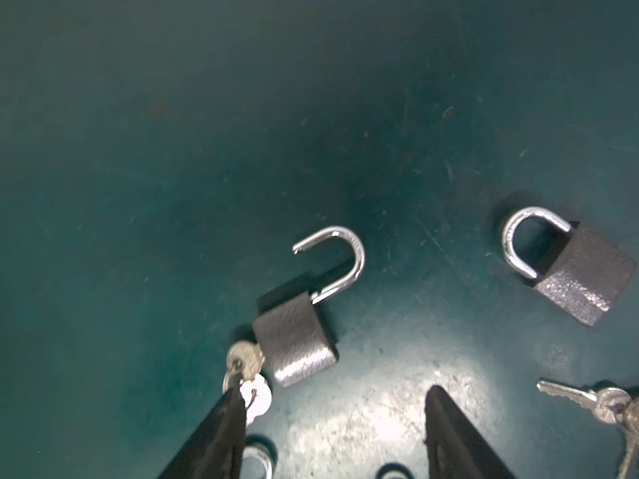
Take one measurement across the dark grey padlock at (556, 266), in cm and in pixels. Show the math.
Physical span ≈ 3.0 cm
Edges: (539, 291), (585, 228)
Span in pixels = √((585 - 539)² + (291 - 228)²) = 78 px
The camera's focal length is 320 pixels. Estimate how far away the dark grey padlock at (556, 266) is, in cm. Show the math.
Distance from the camera = focal length · physical span / span in pixels = 320 · 3.0 / 78 = 12.3 cm
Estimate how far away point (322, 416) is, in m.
0.155
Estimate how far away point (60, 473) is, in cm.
16.8
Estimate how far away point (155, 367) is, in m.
0.160
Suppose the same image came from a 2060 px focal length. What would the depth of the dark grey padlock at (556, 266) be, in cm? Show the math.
Distance from the camera = focal length · physical span / span in pixels = 2060 · 3.0 / 78 = 79.2 cm
